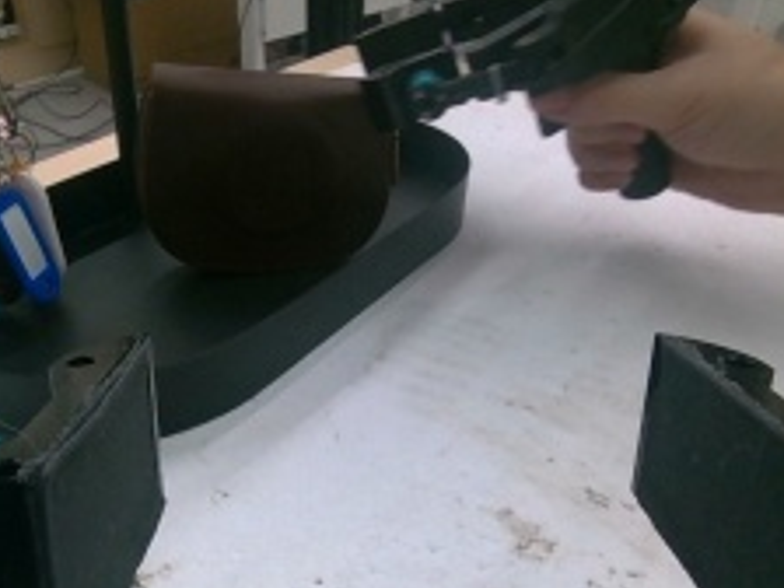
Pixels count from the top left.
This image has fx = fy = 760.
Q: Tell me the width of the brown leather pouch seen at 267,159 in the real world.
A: 0.104 m
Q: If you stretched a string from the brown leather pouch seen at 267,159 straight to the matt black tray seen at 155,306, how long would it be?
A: 0.080 m
